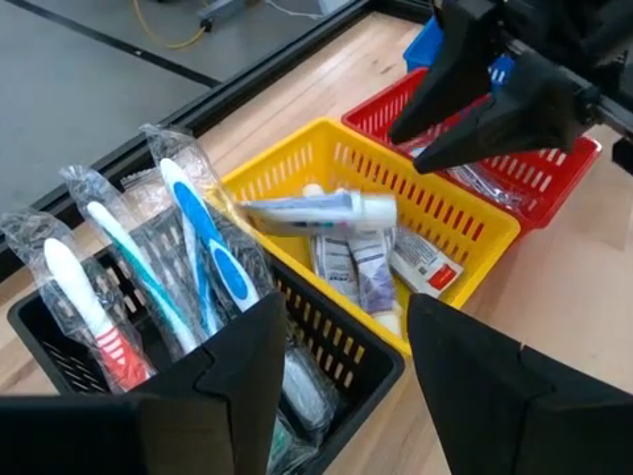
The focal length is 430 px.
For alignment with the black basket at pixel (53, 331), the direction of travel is left.
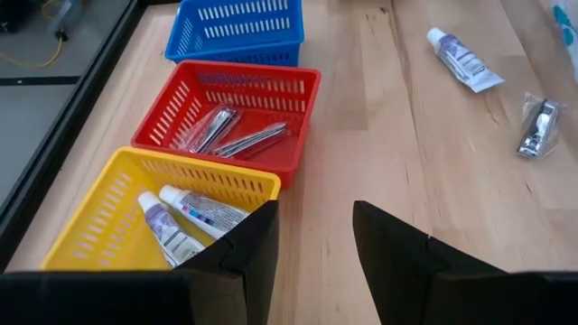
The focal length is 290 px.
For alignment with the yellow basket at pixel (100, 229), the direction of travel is left.
